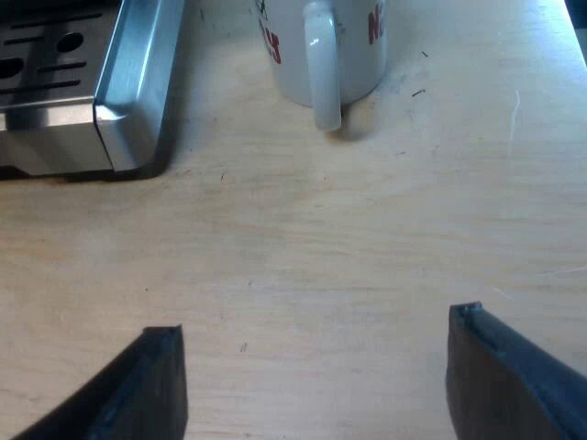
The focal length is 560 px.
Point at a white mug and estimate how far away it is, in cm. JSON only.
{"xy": [321, 46], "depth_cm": 30.2}
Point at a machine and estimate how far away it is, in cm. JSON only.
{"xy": [128, 82], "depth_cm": 34.2}
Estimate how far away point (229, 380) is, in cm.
29.0
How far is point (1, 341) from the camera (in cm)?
32.1
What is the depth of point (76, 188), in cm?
37.4
